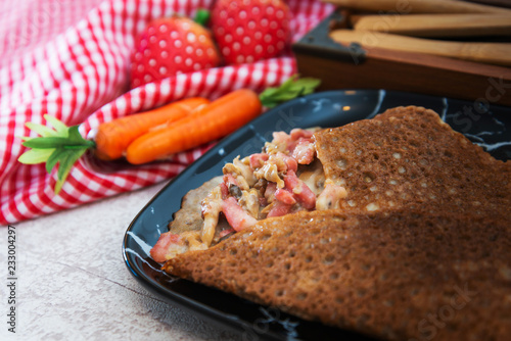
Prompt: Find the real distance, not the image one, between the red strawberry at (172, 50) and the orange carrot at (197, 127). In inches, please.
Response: 2.5 in

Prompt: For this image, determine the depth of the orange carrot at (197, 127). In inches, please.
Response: 15.9 in

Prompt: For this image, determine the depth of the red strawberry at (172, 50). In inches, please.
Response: 17.0 in

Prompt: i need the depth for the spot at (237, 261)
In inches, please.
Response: 11.8 in

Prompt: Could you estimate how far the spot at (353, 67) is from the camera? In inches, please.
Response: 15.8 in

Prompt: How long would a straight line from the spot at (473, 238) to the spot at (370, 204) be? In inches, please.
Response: 2.0 in

